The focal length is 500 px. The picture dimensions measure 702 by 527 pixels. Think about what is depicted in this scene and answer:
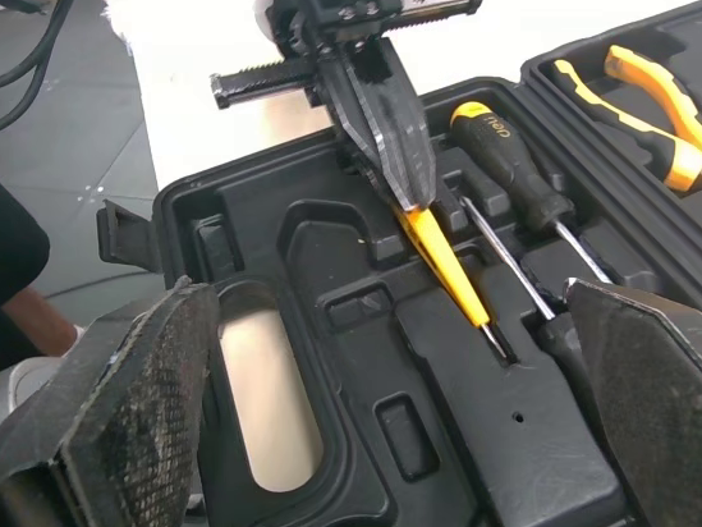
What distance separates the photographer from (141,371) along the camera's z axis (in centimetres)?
6.4

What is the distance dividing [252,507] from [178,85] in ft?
0.926

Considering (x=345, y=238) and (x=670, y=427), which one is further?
(x=345, y=238)

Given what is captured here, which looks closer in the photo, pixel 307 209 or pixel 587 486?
pixel 587 486

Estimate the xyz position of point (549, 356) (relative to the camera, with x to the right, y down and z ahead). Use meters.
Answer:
(0.071, 0.033, 0.177)

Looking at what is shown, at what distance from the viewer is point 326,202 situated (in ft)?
0.765

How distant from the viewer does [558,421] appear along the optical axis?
164mm

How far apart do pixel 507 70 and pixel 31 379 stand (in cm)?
37.4

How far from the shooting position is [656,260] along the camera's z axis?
0.188m

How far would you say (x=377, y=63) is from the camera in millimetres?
206

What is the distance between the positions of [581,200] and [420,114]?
80 mm

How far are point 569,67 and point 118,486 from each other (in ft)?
0.891

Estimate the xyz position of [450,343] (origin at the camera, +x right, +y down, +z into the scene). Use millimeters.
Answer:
(37, 29, 183)

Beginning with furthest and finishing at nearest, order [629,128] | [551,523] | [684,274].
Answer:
[629,128], [684,274], [551,523]

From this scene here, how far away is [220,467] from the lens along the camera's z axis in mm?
159

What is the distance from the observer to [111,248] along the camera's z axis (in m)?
0.192

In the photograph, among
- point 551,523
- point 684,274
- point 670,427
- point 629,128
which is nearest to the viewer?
point 670,427

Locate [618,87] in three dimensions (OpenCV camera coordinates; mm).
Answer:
(141, -93, 258)

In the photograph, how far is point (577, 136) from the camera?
0.228 m

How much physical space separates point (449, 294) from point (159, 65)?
0.281 metres

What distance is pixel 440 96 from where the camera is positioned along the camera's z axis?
25.6 centimetres

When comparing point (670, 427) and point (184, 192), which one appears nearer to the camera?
point (670, 427)

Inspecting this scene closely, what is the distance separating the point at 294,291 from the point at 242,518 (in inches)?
3.44
